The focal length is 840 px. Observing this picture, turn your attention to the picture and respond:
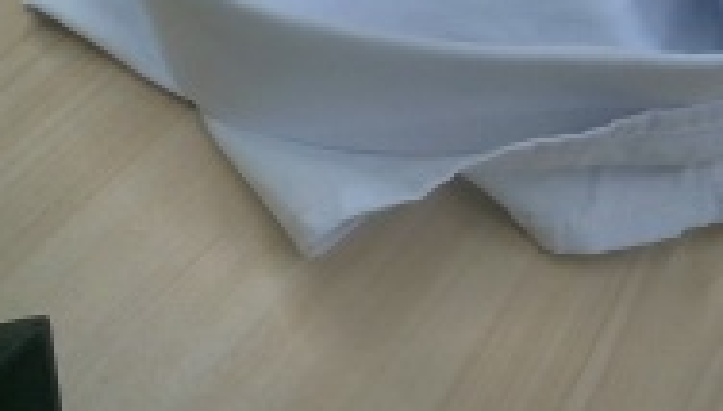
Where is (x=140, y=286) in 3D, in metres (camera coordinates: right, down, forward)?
(-0.043, 0.016, 0.163)

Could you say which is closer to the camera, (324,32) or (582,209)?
(324,32)

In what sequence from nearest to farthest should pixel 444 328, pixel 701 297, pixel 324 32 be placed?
pixel 324 32 → pixel 444 328 → pixel 701 297

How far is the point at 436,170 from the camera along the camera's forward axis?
16.0cm

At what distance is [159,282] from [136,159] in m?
0.030

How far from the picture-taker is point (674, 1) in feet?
0.637

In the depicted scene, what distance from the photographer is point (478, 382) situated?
16.8cm

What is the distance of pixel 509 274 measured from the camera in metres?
0.186

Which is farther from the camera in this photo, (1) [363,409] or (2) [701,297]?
(2) [701,297]

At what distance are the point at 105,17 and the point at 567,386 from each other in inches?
5.06

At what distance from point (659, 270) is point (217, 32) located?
11.5 cm

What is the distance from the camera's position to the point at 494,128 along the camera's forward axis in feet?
0.538

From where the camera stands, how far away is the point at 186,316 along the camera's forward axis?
16.1 cm

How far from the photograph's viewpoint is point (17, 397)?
80 millimetres

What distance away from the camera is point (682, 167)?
18.7 centimetres

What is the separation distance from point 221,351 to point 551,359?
7.0 cm

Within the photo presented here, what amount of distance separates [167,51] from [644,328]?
0.396ft

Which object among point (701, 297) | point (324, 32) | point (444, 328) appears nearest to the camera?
point (324, 32)

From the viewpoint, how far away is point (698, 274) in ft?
0.654

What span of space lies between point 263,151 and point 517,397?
73 mm

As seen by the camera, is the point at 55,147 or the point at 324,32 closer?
the point at 324,32

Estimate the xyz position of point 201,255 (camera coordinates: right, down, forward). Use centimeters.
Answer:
(-3.2, 1.0, 17.0)

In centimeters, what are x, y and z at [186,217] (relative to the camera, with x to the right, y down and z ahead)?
(-3.6, 0.3, 17.4)
